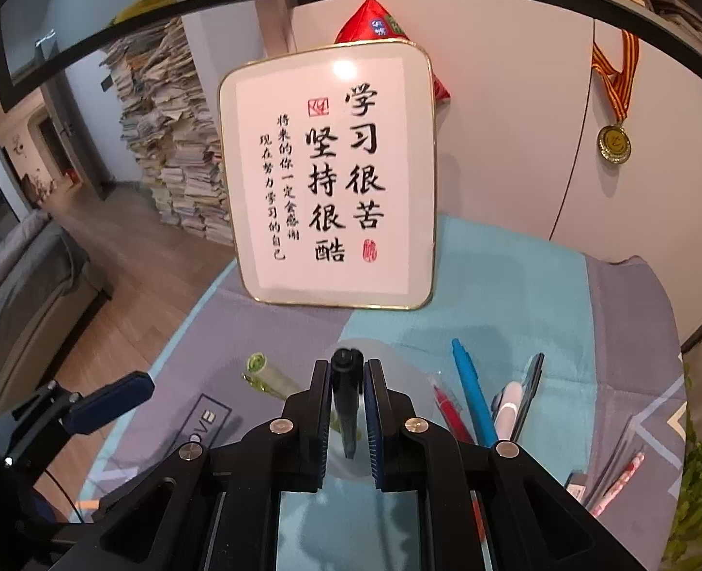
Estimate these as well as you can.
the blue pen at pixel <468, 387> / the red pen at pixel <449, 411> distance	2.5 centimeters
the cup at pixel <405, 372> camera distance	24.2 centimeters
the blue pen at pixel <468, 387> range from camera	20.9 centimeters
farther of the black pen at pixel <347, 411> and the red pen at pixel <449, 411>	the red pen
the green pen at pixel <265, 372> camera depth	12.1 centimeters
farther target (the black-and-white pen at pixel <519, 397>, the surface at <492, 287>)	the surface at <492, 287>
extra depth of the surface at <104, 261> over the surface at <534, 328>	113.3 centimeters
